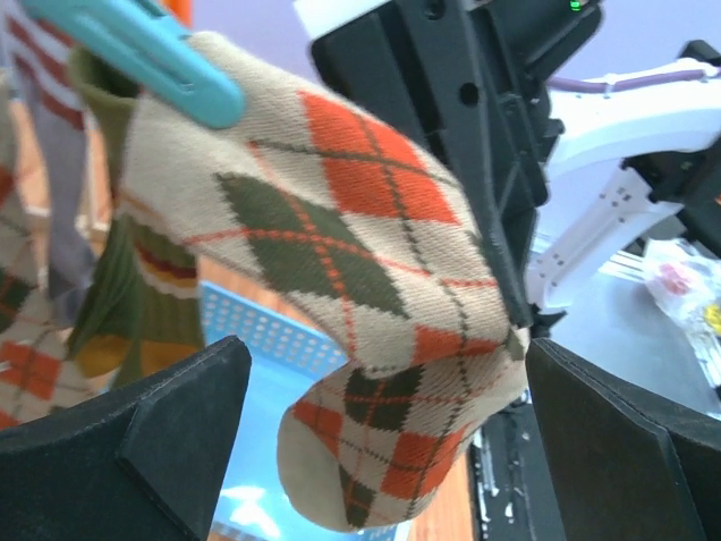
Query: If the argyle sock at <302, 195> slides right in the image, does the sideways gap between it and the teal clip at <128, 31> get smaller?
Result: No
Query: Suppose the image is mirrored top-to-bottom; is the argyle sock at <302, 195> then positioned higher in it than the teal clip at <128, 31>?
Result: Yes
Query: To give the argyle sock at <302, 195> more sideways clearance from the teal clip at <128, 31>, which way should the argyle sock at <302, 195> be slid in the image, left or right?
Result: Right
